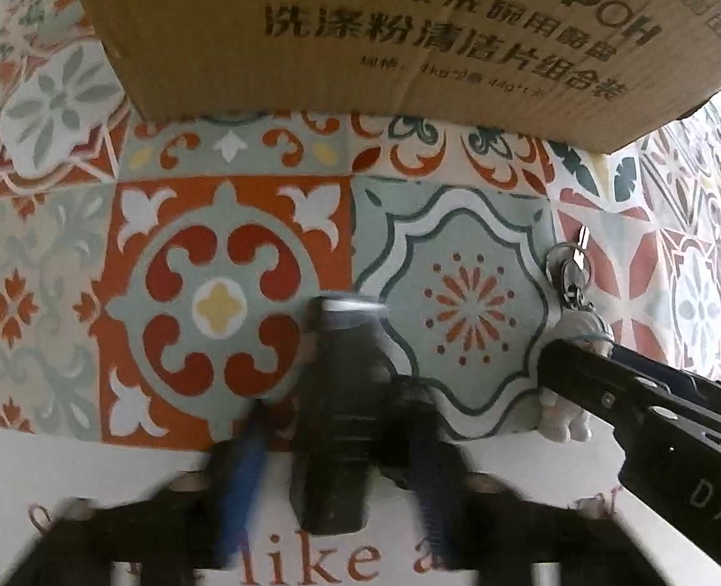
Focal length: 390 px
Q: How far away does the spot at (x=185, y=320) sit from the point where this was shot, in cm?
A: It's roughly 12.4 centimeters from the lens.
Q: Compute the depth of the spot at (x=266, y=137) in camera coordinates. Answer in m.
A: I'd say 0.141 meters.
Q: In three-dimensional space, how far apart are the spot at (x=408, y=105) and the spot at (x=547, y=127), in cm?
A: Somewhere around 6.9 centimeters.
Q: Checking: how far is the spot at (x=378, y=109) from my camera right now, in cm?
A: Its depth is about 14.8 centimeters.
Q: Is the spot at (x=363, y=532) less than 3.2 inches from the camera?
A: No
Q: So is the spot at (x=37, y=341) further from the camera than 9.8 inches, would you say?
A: No
